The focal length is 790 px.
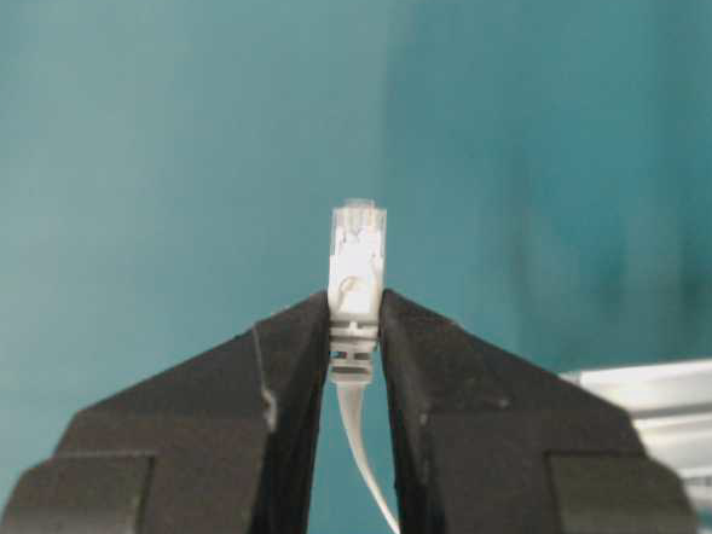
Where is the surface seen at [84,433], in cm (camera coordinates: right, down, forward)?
(-2.7, 1.7, 7.9)

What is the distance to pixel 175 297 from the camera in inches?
9.20

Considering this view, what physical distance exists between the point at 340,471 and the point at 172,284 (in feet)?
0.24

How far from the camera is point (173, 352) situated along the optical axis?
0.756 ft

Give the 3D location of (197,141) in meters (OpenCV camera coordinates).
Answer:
(-0.049, -0.039, 0.244)

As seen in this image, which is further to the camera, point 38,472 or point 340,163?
point 340,163

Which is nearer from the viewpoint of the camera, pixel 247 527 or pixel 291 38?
pixel 247 527

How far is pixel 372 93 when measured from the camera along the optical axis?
0.830 ft

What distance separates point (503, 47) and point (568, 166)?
0.04 m

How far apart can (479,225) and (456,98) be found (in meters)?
0.04

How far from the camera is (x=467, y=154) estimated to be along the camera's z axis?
9.90 inches

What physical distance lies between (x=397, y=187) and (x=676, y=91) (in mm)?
101

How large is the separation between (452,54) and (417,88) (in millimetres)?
17

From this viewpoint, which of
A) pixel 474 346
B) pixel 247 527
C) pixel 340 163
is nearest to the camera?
pixel 247 527

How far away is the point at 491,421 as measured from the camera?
8.3 centimetres

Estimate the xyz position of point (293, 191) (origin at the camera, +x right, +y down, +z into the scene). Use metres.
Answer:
(-0.019, -0.023, 0.244)

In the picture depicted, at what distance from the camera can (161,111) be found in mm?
245

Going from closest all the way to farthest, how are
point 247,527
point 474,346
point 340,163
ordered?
point 247,527
point 474,346
point 340,163

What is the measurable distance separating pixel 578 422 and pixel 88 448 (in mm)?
50

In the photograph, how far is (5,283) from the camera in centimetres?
23.1

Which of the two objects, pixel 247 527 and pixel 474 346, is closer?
pixel 247 527

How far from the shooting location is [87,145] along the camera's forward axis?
0.791 feet

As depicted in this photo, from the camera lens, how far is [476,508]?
7.2 centimetres
